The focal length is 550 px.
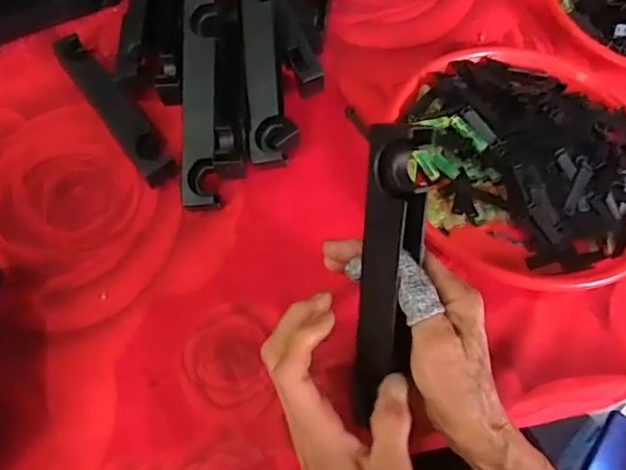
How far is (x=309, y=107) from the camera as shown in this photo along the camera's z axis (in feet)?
1.790

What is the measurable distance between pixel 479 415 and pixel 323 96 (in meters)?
0.350

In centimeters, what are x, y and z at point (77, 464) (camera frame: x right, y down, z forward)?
(-16.8, 16.4, 39.3)

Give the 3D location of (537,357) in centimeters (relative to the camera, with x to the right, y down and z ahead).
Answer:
(17.8, 9.7, 44.2)

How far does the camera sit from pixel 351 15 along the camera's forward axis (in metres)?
0.625

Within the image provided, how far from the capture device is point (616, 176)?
0.478m

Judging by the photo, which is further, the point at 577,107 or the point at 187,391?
the point at 577,107

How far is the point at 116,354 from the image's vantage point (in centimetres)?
43.0

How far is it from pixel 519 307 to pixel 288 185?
8.69 inches

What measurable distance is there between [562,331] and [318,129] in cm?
27.8

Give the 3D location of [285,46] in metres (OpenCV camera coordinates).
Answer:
(-0.027, -0.181, 0.532)

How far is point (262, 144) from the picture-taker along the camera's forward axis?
493mm

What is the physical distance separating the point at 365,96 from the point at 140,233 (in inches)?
10.13

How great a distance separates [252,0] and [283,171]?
163 mm

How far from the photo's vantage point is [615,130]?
1.641 ft

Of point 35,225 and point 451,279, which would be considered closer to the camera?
point 451,279

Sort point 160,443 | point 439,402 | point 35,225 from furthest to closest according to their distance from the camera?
point 35,225 > point 160,443 > point 439,402

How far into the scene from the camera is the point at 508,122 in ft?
1.628

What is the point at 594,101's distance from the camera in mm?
533

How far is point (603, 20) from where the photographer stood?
0.589 metres

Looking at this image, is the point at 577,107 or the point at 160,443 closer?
the point at 160,443

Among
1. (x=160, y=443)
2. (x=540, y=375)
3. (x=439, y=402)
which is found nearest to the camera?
(x=439, y=402)

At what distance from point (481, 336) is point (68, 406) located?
0.989ft
